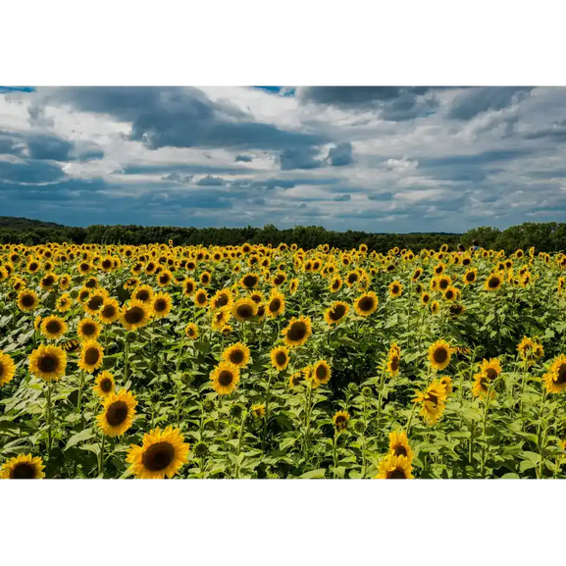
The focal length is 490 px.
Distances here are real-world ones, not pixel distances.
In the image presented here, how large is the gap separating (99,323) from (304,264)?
198 inches

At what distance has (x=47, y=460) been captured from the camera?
338 cm

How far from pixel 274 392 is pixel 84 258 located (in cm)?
698

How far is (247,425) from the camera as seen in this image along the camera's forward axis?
13.8 feet

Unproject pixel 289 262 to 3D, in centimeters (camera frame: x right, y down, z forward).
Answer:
(16, -47, 1105)

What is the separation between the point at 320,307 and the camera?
293 inches

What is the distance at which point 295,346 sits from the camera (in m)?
4.79

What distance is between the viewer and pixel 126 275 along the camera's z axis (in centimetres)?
909

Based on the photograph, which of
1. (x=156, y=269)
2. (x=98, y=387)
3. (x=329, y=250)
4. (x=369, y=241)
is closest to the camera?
(x=98, y=387)

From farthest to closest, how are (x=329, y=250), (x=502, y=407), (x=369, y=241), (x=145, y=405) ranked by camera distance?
(x=369, y=241), (x=329, y=250), (x=145, y=405), (x=502, y=407)

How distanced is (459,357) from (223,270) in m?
5.23

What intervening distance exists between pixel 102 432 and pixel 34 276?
7485 mm

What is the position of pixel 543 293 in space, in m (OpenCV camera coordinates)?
(5.04, 0.21, 9.41)

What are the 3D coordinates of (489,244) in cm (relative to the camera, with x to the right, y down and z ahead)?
(950, -176, 2236)

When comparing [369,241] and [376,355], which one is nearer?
[376,355]

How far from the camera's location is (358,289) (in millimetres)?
8113

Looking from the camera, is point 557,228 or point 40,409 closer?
point 40,409

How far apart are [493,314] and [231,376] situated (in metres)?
5.12

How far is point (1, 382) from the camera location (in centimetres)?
364

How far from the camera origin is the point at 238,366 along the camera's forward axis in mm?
4093

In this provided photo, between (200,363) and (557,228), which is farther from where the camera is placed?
(557,228)

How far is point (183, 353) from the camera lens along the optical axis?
5.33 metres

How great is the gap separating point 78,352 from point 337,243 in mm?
16398
